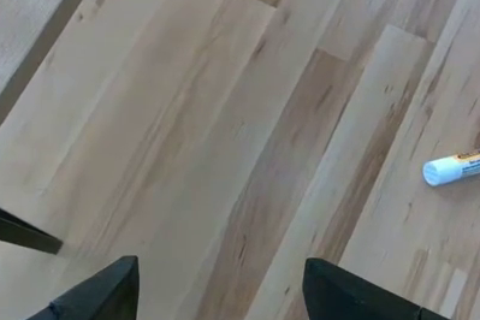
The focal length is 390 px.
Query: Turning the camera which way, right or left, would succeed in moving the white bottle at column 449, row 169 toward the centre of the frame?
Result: right
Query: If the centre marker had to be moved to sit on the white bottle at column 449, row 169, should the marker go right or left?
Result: right
